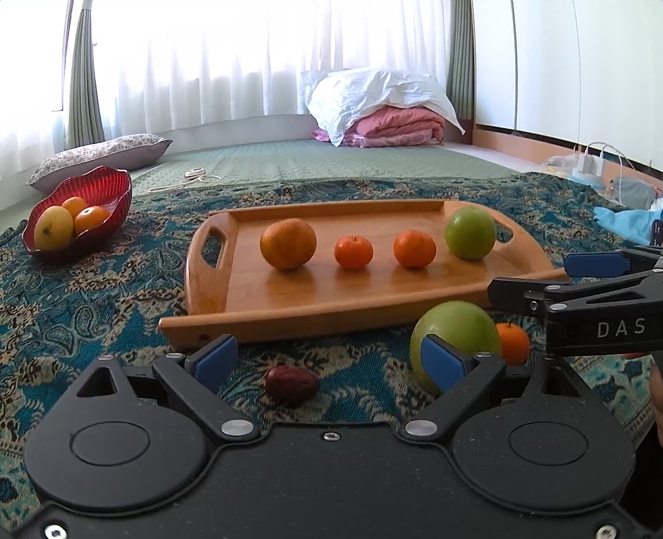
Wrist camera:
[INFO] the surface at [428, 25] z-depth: 144.8 centimeters.
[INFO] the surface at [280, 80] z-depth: 146.8 centimeters.
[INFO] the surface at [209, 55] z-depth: 130.3 centimeters.
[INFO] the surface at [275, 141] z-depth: 164.8 centimeters.
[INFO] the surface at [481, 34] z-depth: 128.7 centimeters.
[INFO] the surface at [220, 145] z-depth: 157.6 centimeters.
